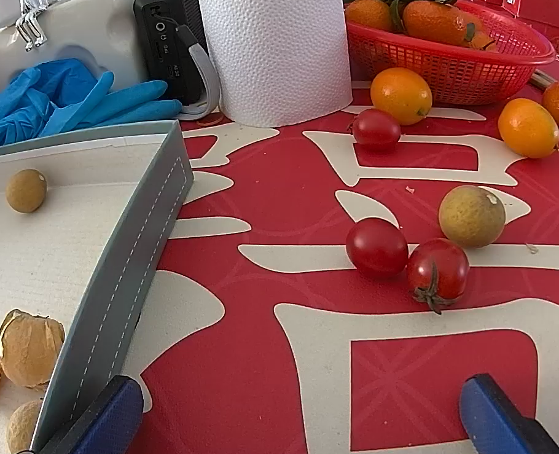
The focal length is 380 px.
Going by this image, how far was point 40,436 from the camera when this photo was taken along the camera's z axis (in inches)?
2.86

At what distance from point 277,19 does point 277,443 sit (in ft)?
0.61

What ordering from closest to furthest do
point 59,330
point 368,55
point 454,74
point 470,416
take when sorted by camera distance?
point 470,416, point 59,330, point 454,74, point 368,55

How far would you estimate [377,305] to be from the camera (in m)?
0.13

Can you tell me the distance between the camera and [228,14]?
0.17m

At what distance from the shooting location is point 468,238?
0.434 ft

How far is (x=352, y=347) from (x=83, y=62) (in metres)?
0.25

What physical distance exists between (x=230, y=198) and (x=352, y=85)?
13.5 centimetres

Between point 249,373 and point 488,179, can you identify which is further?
point 488,179

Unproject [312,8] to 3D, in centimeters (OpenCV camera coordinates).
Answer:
(1.6, -11.6, 17.4)

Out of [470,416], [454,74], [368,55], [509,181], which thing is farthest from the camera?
[368,55]

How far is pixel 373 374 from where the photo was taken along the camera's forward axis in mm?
113

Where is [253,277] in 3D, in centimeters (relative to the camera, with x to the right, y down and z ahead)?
(-1.0, 2.0, 14.4)

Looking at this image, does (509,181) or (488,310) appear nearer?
(488,310)

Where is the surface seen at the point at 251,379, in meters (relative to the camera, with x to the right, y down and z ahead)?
(-0.010, 0.050, 0.116)

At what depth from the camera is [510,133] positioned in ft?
0.58

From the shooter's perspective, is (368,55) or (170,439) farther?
(368,55)

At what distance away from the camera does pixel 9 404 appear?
111 mm

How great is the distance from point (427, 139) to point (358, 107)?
0.170ft

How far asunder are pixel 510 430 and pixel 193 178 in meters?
0.17

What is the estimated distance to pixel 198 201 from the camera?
18.0 cm

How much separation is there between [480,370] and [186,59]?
23.6 cm

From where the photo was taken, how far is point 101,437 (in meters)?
0.08
